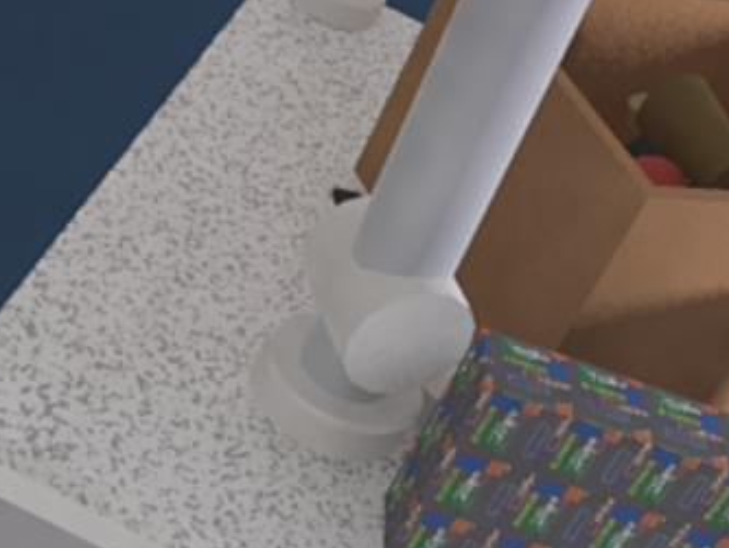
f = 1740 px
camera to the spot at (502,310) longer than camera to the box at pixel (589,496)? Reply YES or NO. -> YES
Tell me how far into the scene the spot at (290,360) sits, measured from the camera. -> The spot at (290,360) sits about 119.5 cm away.
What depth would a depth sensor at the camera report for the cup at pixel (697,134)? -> Close to 137.7 cm.
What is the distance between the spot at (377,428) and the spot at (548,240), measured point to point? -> They're about 20.0 cm apart.
